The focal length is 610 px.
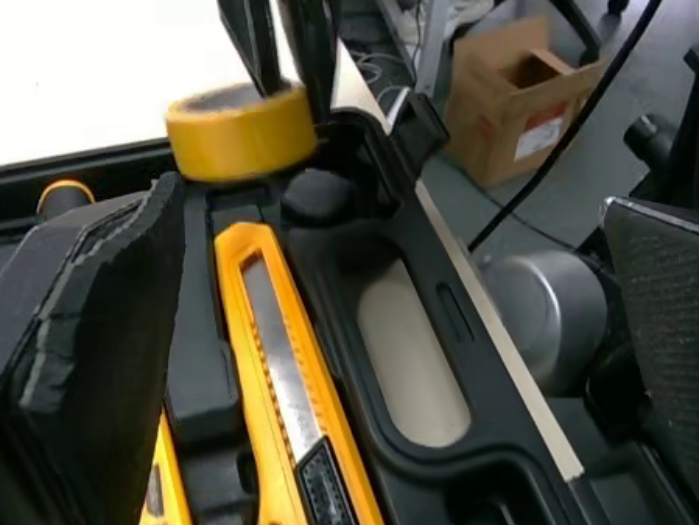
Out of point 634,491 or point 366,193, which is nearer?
point 634,491

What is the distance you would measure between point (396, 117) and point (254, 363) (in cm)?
11.4

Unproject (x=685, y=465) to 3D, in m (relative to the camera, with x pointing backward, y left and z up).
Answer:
(-0.078, -0.043, -0.026)

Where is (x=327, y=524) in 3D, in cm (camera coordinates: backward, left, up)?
(-17.1, 0.6, -7.3)

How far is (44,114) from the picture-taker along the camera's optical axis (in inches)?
13.78

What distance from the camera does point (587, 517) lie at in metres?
0.168

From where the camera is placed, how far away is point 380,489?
0.179 m

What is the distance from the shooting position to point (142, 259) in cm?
7.3

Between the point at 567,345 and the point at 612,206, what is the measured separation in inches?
11.37

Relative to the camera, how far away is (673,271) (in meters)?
0.081

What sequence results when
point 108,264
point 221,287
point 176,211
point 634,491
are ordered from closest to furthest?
point 108,264
point 176,211
point 634,491
point 221,287

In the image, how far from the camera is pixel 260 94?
0.210 meters

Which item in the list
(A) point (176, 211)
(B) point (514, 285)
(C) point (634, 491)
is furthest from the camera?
(B) point (514, 285)

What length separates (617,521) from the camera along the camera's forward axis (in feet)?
0.537

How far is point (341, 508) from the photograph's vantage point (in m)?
0.173

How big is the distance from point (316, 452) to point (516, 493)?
6.0cm

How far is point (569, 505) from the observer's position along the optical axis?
0.561ft

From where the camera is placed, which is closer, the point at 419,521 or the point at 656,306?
the point at 656,306

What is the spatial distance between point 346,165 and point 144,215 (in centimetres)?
20.1

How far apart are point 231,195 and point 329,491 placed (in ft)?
0.439

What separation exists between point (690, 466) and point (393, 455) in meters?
0.113

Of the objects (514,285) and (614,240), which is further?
(514,285)

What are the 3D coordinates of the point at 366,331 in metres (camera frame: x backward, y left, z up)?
(-0.229, -0.006, -0.025)
